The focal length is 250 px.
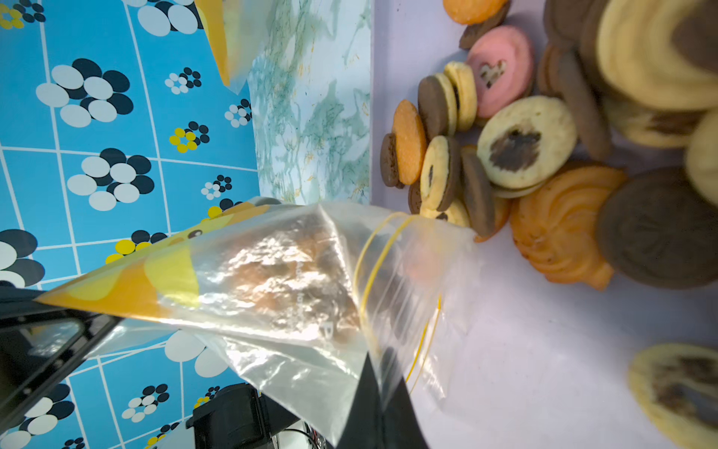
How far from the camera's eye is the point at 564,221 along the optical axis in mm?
80

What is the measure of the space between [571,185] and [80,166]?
27.45 inches

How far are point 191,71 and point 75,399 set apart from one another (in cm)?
65.0

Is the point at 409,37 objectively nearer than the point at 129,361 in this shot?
Yes

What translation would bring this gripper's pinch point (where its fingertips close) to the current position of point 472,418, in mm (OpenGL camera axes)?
(55, -53, -45)

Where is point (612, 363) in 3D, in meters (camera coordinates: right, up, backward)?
(0.084, -0.047, -0.088)

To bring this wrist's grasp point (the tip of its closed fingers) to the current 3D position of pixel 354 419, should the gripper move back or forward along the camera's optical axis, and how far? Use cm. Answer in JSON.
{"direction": "back", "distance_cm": 3.6}

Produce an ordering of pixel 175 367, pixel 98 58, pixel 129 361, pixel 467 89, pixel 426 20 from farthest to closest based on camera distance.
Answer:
pixel 175 367, pixel 129 361, pixel 98 58, pixel 426 20, pixel 467 89

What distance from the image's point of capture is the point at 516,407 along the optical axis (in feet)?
0.388

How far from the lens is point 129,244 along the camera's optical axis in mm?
500

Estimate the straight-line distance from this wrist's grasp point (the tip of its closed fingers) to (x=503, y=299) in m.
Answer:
0.067

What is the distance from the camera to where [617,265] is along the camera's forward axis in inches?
2.75

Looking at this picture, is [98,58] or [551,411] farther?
[98,58]

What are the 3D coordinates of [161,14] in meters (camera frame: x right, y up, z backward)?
(-0.411, 0.372, -0.484)

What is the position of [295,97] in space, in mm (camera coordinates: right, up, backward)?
(-97, 144, -314)

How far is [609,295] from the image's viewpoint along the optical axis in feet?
0.284

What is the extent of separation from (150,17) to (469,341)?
721mm

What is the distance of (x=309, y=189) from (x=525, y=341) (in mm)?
258

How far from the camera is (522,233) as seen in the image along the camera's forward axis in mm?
94

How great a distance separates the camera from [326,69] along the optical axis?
0.239 m

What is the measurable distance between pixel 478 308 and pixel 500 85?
3.82 inches

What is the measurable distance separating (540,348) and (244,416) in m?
0.426

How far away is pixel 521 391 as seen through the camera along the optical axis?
11.6 centimetres

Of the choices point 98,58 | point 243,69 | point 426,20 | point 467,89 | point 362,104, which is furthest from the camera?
point 98,58

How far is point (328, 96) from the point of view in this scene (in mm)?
242

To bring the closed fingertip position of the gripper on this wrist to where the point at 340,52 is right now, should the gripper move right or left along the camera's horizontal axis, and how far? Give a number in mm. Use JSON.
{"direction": "left", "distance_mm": 28}

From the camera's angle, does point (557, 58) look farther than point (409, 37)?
No
